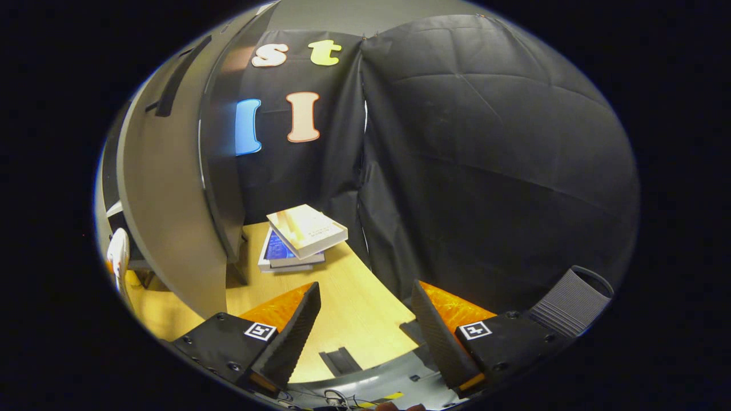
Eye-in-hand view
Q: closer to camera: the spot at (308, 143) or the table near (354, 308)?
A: table near (354, 308)
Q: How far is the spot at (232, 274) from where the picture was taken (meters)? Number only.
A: 0.399
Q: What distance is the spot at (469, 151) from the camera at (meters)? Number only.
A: 0.468
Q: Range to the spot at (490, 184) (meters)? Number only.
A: 0.440
